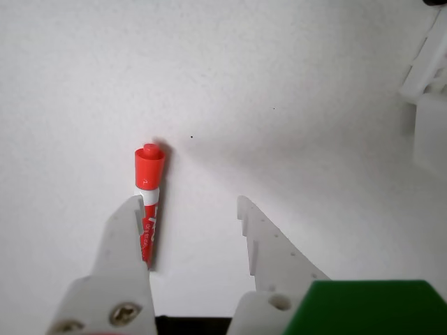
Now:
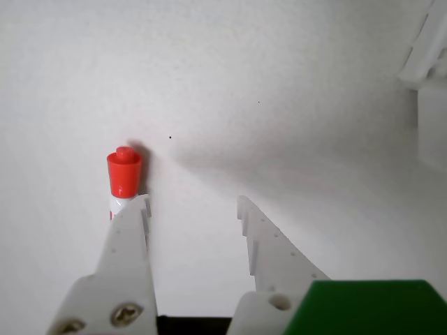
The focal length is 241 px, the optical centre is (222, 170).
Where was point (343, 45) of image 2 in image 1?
[350, 61]
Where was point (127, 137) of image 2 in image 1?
[152, 136]
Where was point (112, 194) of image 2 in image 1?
[137, 186]
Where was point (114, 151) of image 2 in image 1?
[142, 147]
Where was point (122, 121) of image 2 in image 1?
[149, 120]
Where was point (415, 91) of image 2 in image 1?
[414, 105]
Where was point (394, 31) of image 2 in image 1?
[396, 50]
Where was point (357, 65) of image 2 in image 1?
[362, 79]
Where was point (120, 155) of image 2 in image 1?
[147, 151]
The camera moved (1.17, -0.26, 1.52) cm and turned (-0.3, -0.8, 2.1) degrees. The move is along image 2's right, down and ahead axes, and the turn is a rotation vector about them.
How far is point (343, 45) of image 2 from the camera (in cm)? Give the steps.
Match in image 1: (350, 61)
Lens distortion: small
Without the rotation = (350, 61) rotated by (0.3, 0.8, -2.1) degrees = (351, 54)
Parallax in y = 54 - 45 = 9 px, too small to triangulate
Depth by eye ≈ 12.5 cm
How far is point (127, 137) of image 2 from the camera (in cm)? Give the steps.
Match in image 1: (152, 136)
Lens distortion: small
Without the rotation = (152, 136) rotated by (0.3, 0.8, -2.1) degrees = (154, 137)
Parallax in x = 154 - 127 = 27 px
Pixels from centre = 154 - 222 = -68 px
Depth = (focal length * move right - pixels from centre * move ahead) / parallax = (241 * 1.17 - (-68) * 1.52) / 27 = (281.97 - (-103.36)) / 27 = 385.33 / 27 = 14.3 cm
